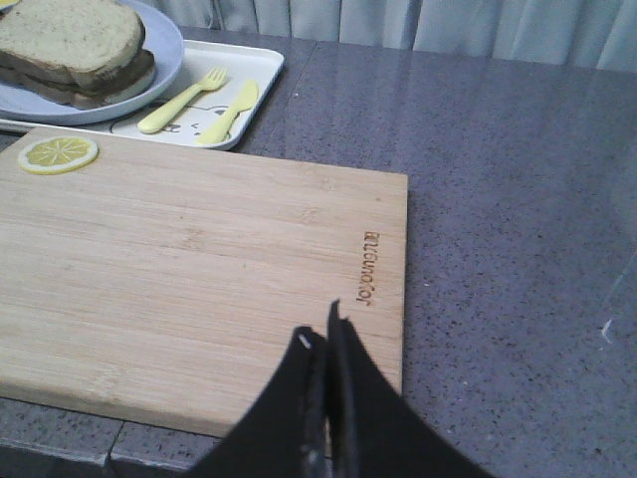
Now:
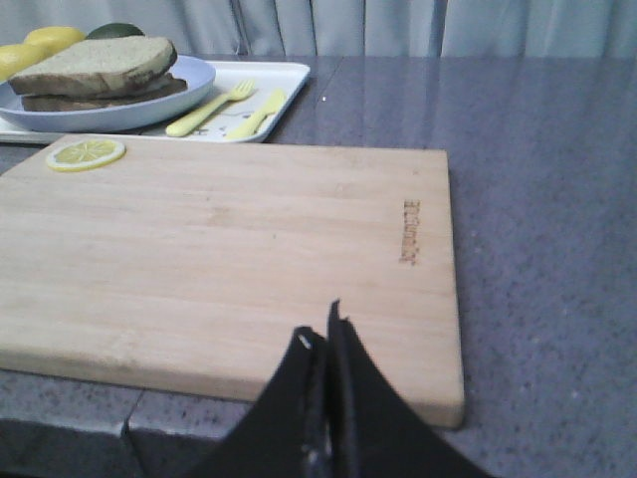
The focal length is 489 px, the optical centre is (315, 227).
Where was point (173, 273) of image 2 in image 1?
[150, 304]
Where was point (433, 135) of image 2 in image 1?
[398, 149]
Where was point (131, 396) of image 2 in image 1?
[113, 427]
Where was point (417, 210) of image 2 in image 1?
[376, 243]
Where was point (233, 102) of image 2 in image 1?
[206, 92]
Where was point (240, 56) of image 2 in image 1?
[213, 31]
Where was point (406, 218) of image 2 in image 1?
[366, 252]
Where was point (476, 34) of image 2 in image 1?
[448, 30]
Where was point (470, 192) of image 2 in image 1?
[425, 219]
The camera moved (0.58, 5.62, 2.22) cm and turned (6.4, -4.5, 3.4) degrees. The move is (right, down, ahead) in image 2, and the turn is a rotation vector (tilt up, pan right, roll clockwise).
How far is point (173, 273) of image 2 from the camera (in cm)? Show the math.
Match in image 1: (150, 304)
Lens distortion: small
Without the rotation = (150, 304) rotated by (-6.4, 4.5, -3.4) degrees = (195, 367)
Disparity in y = 367 - 273 = 94 px
Pixels from centre = 367 - 227 = 140 px
Depth = (focal length · move down - pixels from centre · move ahead) / disparity = (489 · 5.62 - 140 · 2.22) / 94 = (2748.18 - 310.8) / 94 = 2437.38 / 94 = 25.9 cm
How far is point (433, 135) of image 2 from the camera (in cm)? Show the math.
Match in image 1: (398, 149)
Lens distortion: small
Without the rotation = (398, 149) rotated by (-6.4, 4.5, -3.4) degrees = (434, 198)
Disparity in y = 198 - 135 = 63 px
Pixels from centre = 198 - 227 = -29 px
Depth = (focal length · move down - pixels from centre · move ahead) / disparity = (489 · 5.62 - (-29) · 2.22) / 63 = (2748.18 - (-64.38)) / 63 = 2812.56 / 63 = 44.6 cm
